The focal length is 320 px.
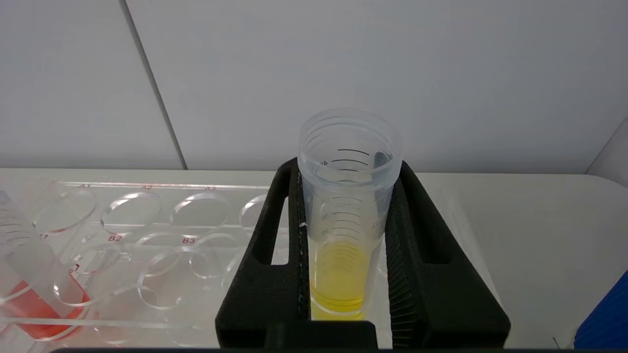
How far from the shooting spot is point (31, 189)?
0.287 m

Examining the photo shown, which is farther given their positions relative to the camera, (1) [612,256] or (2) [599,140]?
(2) [599,140]

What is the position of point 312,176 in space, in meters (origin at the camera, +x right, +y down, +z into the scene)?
(-0.001, -0.001, 0.113)

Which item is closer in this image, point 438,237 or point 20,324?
point 438,237

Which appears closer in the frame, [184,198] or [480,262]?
[480,262]

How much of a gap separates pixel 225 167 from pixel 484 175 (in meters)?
0.245

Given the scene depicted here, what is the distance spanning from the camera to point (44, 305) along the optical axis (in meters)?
0.146

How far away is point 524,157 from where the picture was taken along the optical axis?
11.78 inches

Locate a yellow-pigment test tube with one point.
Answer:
(343,245)

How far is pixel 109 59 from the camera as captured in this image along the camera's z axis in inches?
9.61

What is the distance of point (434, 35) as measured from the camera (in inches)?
8.99

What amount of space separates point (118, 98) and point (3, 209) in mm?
163

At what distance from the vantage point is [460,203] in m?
0.266

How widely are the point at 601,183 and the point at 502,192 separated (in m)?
0.096

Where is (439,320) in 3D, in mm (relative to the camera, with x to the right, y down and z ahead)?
(28, 32, 73)

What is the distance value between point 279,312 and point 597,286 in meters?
0.239

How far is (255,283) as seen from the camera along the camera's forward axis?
0.276 feet

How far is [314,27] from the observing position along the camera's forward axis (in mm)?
226
